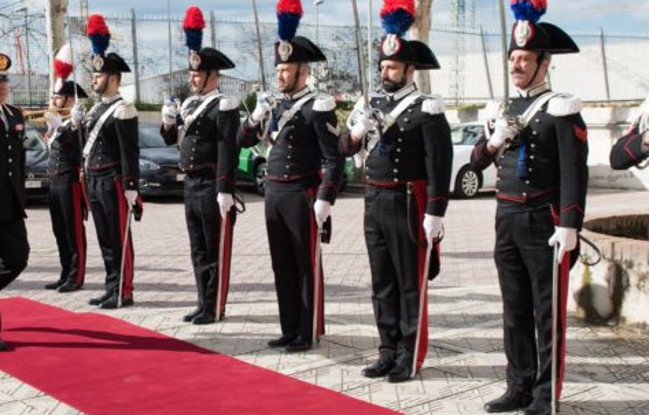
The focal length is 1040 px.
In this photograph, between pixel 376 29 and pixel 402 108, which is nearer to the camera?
pixel 402 108

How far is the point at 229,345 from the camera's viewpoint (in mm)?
7006

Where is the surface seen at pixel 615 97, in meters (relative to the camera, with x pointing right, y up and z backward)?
(7.50, 2.82, -27.12)

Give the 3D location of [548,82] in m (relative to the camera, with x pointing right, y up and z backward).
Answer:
(1.15, 0.64, -5.40)

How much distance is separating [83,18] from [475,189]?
31.1 ft

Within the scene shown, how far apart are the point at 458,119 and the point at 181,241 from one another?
1435cm

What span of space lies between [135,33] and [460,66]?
8774mm

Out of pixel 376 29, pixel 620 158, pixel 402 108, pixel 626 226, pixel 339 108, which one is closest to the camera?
pixel 620 158

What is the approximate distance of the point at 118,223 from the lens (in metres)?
8.63

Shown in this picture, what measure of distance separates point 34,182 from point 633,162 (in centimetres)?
1381

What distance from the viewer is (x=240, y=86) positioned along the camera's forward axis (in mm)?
18520

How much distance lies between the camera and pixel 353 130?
5930mm

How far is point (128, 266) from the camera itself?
8.53 metres

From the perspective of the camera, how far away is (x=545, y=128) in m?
5.12

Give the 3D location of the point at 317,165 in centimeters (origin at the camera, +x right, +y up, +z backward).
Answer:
(-5, 28, -685)

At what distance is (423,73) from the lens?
21.7 metres

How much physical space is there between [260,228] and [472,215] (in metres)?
3.57

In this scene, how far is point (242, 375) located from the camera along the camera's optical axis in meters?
6.15

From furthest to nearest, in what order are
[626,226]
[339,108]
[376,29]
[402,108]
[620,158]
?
[376,29], [339,108], [626,226], [402,108], [620,158]

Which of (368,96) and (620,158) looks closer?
(620,158)

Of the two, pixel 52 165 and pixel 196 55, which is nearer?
pixel 196 55

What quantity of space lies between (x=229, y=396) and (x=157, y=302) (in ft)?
10.4

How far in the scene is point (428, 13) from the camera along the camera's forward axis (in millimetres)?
23110
